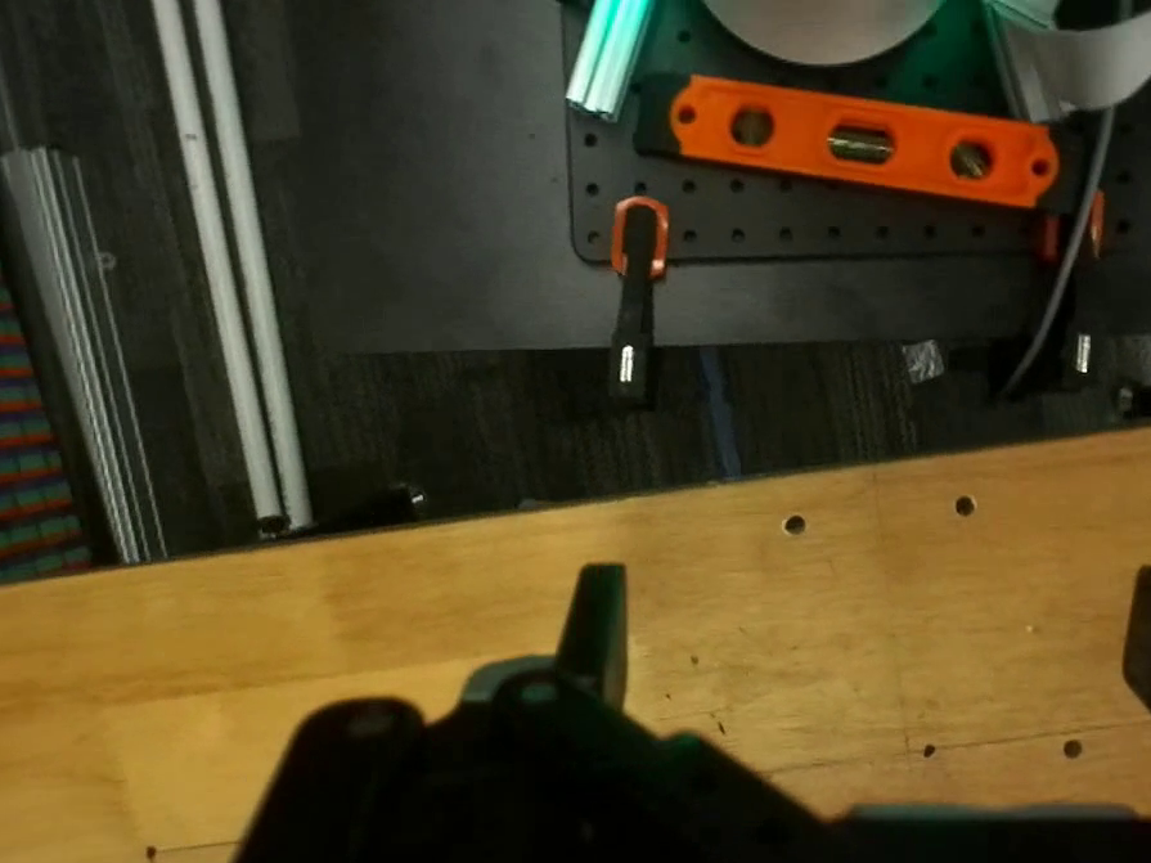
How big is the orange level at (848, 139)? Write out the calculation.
Actual span ≈ 21.8 cm
Endpoints: (641, 109), (1074, 172)
Span in the image = √((1074 − 641)² + (172 − 109)²) = 438 px
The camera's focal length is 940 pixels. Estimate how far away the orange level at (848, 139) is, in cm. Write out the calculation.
Distance from the camera = focal length × actual span ÷ span in the image = 940 × 21.8 ÷ 438 = 46.8 cm
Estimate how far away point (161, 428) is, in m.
1.24
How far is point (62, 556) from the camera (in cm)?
115.5
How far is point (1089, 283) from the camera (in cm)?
48.4
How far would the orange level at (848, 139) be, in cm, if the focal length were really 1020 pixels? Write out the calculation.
Distance from the camera = focal length × actual span ÷ span in the image = 1020 × 21.8 ÷ 438 = 50.8 cm
